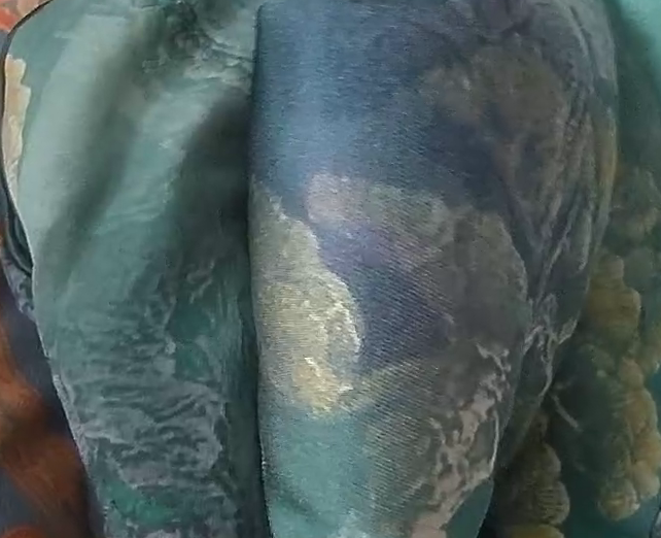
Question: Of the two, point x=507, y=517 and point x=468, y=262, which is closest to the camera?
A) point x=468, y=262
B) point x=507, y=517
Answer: A

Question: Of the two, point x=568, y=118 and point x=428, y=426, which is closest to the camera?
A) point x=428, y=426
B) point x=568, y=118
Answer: A

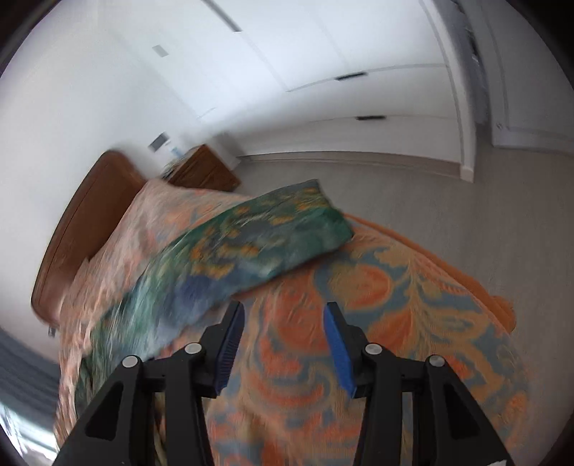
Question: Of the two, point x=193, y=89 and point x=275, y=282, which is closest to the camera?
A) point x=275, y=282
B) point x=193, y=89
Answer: A

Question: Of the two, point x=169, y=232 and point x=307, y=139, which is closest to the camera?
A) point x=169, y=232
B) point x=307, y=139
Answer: A

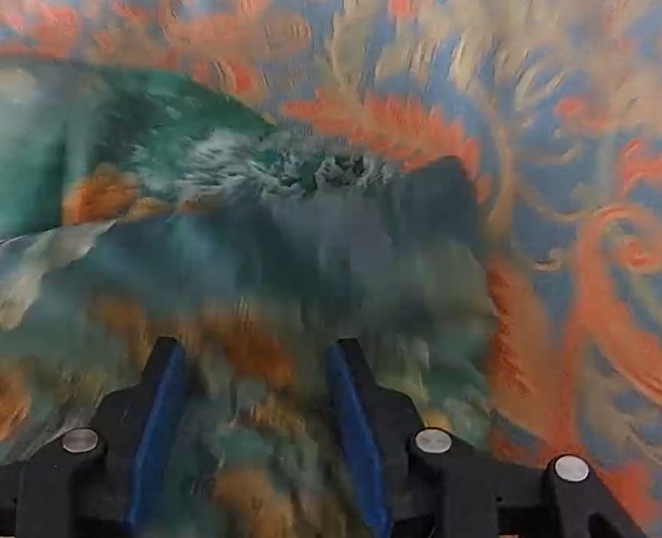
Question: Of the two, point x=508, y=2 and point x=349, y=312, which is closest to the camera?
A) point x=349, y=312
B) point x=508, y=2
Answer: A

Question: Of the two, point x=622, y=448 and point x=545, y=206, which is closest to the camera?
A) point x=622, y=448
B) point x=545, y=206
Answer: A

